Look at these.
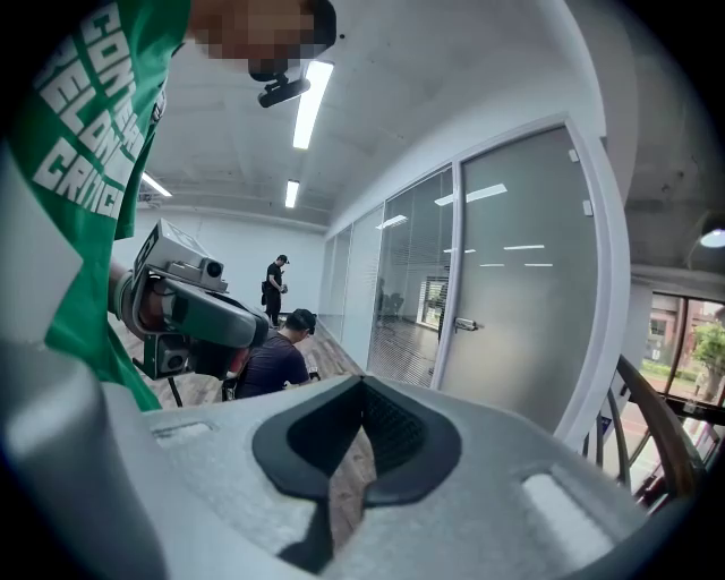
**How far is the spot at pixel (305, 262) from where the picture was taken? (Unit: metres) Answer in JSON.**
{"answer_m": 4.87}

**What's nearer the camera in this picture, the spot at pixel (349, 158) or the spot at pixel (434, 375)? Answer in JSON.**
{"answer": "spot at pixel (434, 375)"}

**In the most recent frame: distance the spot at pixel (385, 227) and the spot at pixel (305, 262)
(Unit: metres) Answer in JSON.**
{"answer_m": 3.37}

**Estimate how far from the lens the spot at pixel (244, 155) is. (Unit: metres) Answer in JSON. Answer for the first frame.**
{"answer_m": 2.67}

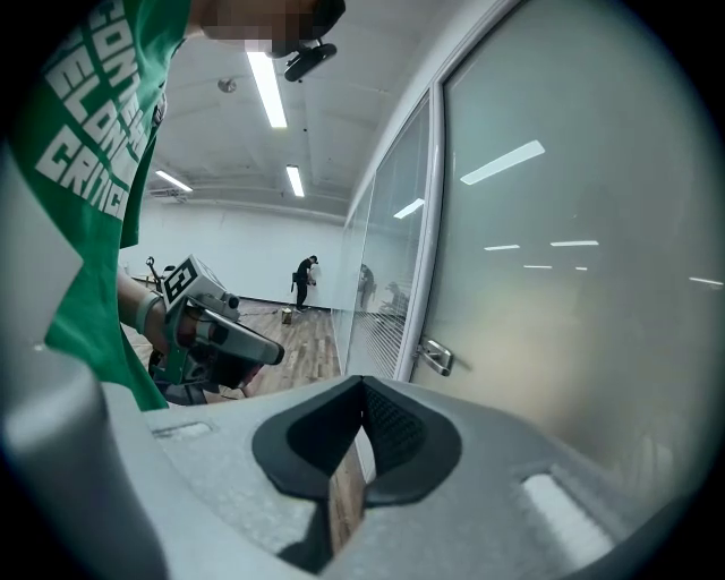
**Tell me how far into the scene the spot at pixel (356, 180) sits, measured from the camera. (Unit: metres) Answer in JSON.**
{"answer_m": 3.42}

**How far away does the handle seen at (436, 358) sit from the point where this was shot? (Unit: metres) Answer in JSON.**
{"answer_m": 0.51}

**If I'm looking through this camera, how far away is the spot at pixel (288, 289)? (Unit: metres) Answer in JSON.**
{"answer_m": 4.61}

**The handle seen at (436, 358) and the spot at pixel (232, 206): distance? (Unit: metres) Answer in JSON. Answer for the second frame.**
{"answer_m": 6.06}

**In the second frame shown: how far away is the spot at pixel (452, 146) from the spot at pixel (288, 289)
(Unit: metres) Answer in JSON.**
{"answer_m": 4.83}

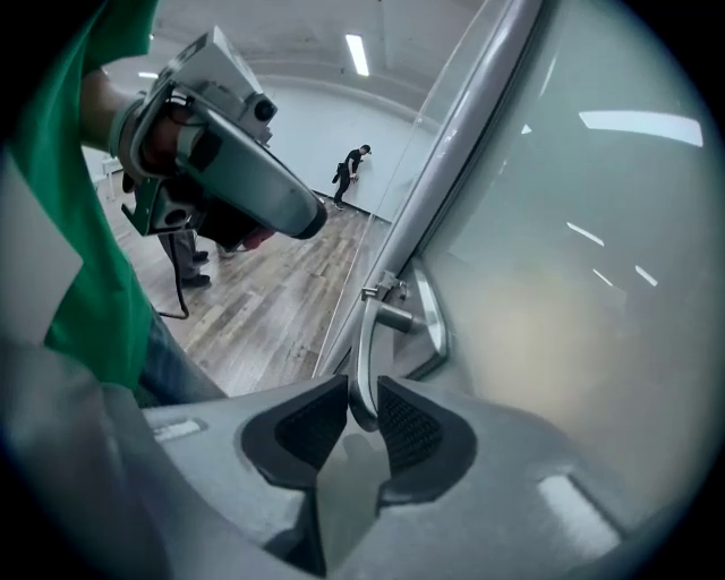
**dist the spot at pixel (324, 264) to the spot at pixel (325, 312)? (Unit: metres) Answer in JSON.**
{"answer_m": 0.77}

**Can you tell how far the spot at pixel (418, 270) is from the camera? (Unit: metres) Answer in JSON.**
{"answer_m": 0.21}

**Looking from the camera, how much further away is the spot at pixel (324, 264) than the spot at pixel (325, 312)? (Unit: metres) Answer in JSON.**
{"answer_m": 0.56}

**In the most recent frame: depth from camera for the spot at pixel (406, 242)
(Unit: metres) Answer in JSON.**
{"answer_m": 0.24}

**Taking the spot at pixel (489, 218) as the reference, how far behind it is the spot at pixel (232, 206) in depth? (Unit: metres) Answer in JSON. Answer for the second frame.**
{"answer_m": 3.65}

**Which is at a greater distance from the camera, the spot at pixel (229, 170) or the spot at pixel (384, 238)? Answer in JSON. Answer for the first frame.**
{"answer": "spot at pixel (229, 170)"}

